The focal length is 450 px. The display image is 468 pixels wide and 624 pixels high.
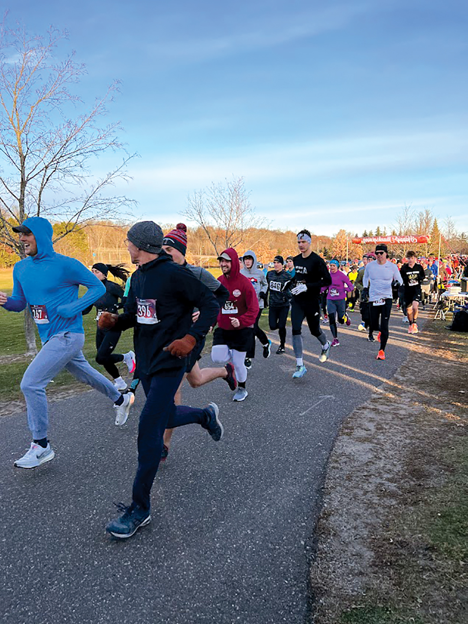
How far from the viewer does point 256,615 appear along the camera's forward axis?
218cm

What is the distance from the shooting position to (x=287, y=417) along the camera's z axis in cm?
507

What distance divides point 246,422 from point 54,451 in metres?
1.94

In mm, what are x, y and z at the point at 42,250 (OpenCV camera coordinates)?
(-1666, -536, 3939)

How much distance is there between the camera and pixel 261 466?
3.80 metres

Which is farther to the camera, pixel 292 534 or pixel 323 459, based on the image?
pixel 323 459

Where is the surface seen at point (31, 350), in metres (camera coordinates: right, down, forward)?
(-4.15, 0.78, 9.27)

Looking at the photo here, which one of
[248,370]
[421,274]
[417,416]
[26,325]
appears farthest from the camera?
[421,274]

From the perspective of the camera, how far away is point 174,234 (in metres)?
4.41

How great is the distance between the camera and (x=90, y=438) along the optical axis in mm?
4469

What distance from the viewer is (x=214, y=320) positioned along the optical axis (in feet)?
10.7

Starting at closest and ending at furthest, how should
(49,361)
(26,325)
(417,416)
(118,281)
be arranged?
1. (49,361)
2. (417,416)
3. (26,325)
4. (118,281)

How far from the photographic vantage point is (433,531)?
2826mm

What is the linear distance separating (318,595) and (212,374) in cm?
299

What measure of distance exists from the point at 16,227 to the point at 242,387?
331 centimetres

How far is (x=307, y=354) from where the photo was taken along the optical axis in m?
8.99

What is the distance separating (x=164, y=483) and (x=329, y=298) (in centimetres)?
841

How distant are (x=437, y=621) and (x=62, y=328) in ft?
11.2

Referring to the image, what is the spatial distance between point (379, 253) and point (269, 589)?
7.23 m

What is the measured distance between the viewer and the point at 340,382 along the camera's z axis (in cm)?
668

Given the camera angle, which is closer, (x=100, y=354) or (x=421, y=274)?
(x=100, y=354)

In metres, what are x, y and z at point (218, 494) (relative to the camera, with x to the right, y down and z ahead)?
(-0.12, 1.34, 3.32)

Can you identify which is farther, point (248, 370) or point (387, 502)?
point (248, 370)
